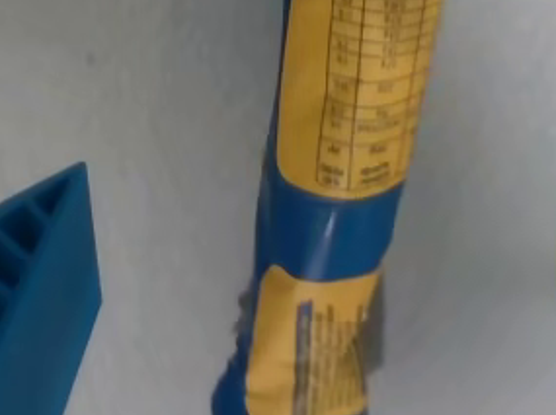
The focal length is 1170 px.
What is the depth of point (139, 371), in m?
0.317
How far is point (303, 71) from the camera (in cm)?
24.9
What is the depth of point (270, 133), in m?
0.269
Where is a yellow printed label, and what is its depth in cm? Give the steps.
Location: (359, 43)
Opposite edges: (281, 76), (422, 94)
Size in pixels = sqrt((422 - 281)^2 + (94 - 76)^2) = 142 px
True size ≈ 3.1 cm
Distance = focal length * true size / size in pixels = 1170 * 3.1 / 142 = 25.5 cm
